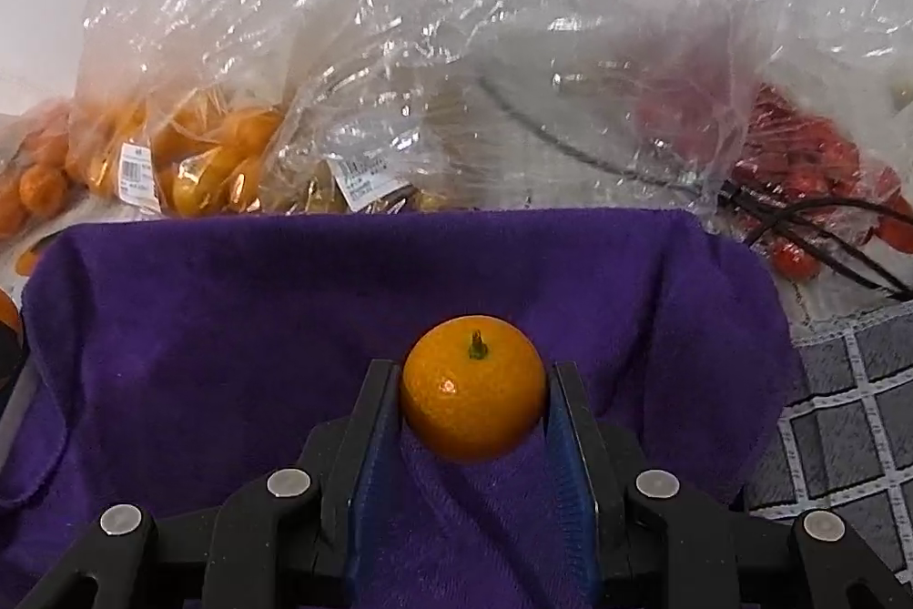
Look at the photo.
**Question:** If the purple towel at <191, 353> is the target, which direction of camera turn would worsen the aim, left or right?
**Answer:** right

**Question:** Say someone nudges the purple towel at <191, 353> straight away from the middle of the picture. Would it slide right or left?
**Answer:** left

